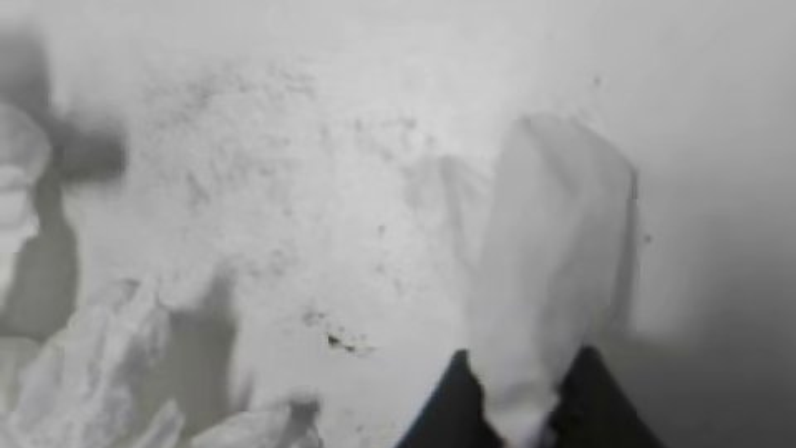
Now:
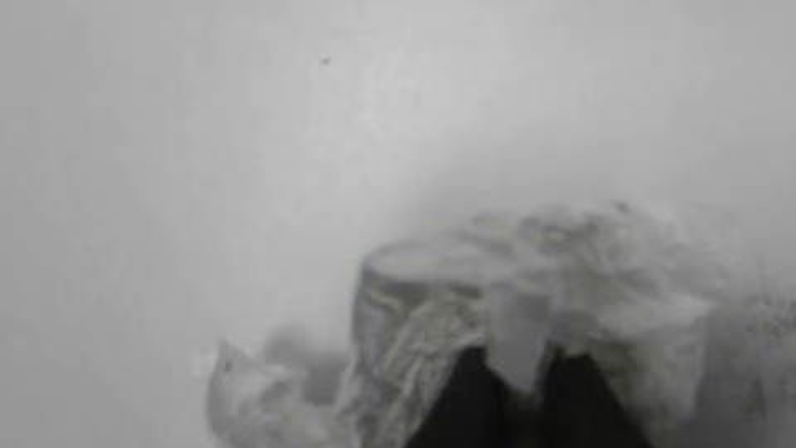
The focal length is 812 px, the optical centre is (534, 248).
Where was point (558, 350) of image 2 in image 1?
moved
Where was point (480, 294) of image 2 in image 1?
out of view
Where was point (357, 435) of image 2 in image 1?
out of view
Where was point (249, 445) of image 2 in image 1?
out of view
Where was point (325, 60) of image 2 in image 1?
out of view
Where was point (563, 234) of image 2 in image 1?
out of view
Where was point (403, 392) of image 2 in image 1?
out of view
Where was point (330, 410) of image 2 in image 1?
out of view
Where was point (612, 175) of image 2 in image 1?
out of view
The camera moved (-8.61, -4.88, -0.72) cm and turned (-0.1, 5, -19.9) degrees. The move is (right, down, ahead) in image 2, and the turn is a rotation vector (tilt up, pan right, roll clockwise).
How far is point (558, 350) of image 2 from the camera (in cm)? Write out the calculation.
Same point in image 1: it moved, so can't triangulate
Depth ~ 11.5 cm
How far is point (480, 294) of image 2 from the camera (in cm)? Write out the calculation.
Same point in image 1: out of view, so can't triangulate
Depth ~ 11.5 cm
